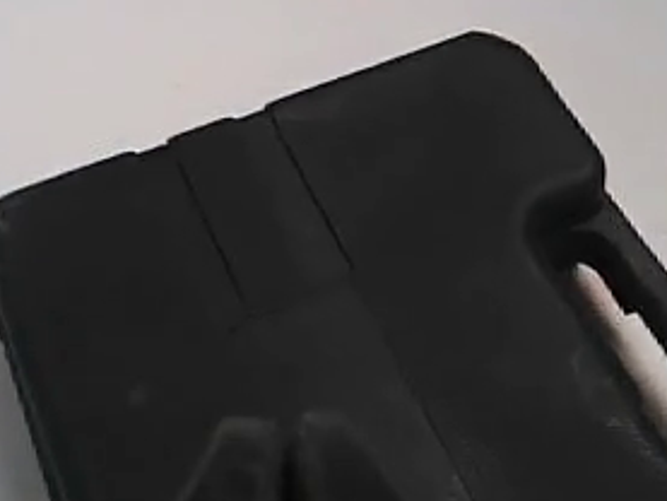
Pixel <482, 343> closer than 9.7 in to the lens?
no
Pixel <39, 198> closer than 26 in to the lens?
yes
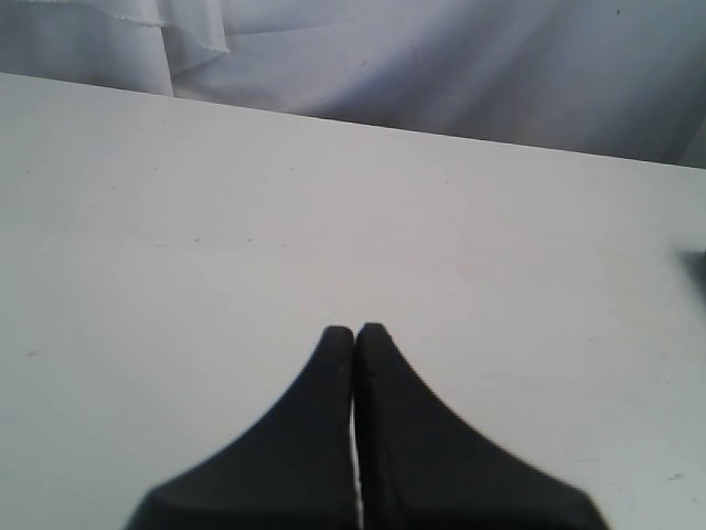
Pixel <148, 223> closer than 30 in to the lens?
yes
Pixel <571, 56> closer than 50 in to the lens?
yes
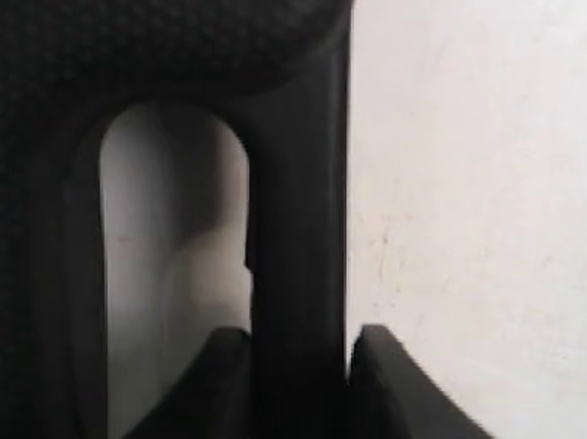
Pixel <129, 291> closer than 3 in to the lens?
no
Pixel <317, 297> closer than 7 in to the lens?
yes
